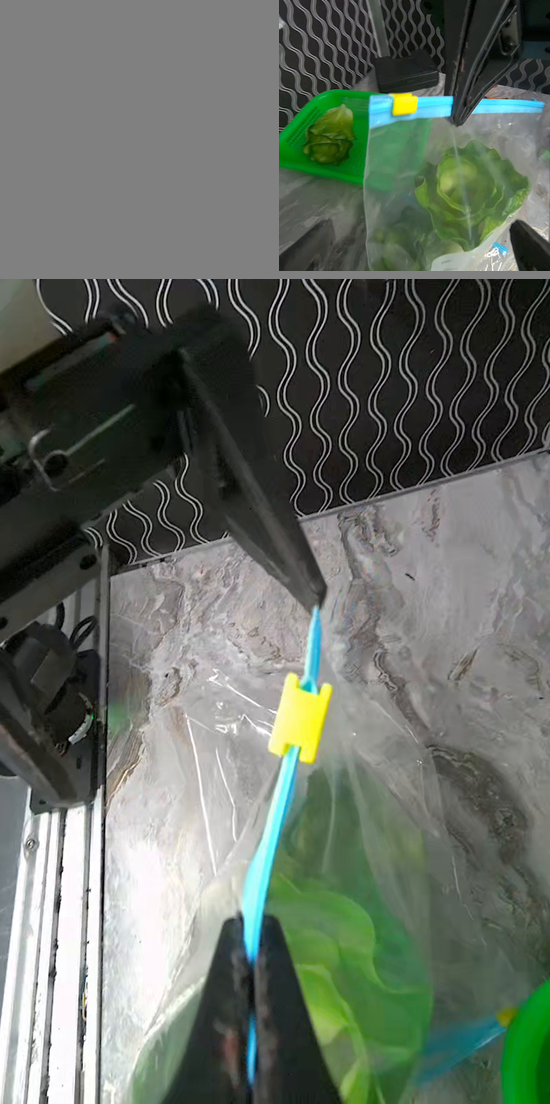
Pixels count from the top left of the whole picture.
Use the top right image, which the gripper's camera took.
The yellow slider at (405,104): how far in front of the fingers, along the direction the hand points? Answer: 1.3 inches forward.
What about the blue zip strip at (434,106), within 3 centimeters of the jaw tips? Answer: Nope
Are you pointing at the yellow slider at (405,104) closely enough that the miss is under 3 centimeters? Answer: Nope
